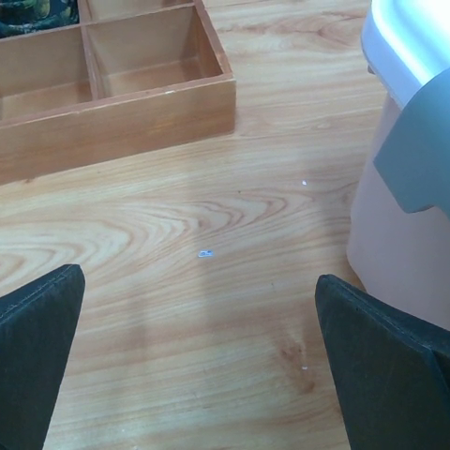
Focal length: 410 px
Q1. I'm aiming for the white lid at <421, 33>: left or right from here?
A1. right

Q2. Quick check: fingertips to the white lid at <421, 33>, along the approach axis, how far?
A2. roughly 28 millimetres

